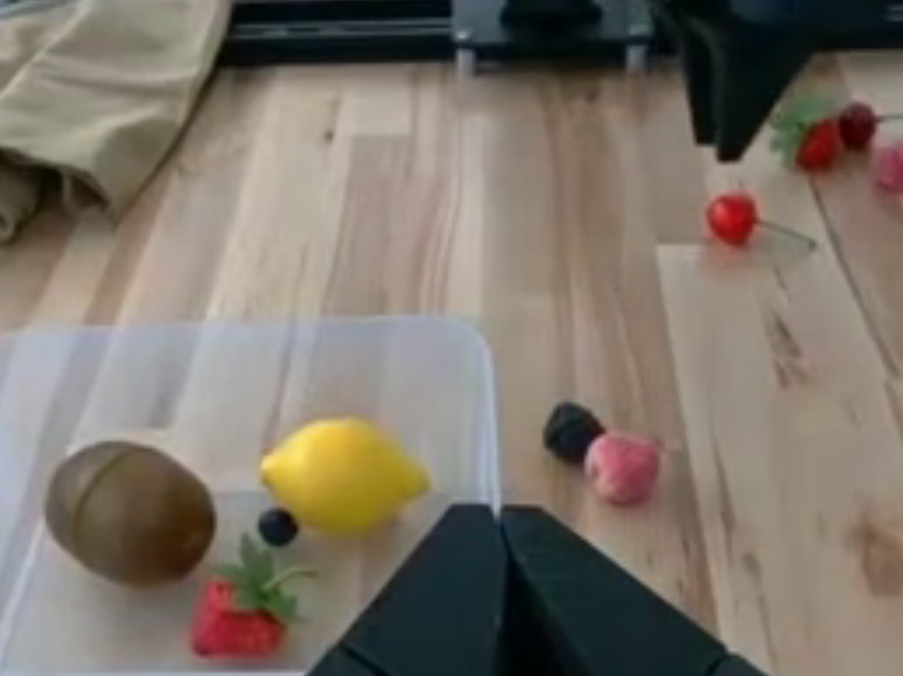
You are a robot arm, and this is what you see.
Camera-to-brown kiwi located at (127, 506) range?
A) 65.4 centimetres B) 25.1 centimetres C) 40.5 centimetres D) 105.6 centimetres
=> C) 40.5 centimetres
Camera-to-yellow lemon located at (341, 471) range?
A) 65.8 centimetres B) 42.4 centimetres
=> B) 42.4 centimetres
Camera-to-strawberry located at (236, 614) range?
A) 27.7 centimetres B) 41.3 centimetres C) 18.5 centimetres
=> B) 41.3 centimetres
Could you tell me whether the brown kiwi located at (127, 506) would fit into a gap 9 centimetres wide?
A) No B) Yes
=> B) Yes
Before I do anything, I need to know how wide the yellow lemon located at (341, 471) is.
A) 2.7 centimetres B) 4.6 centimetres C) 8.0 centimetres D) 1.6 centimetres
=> B) 4.6 centimetres
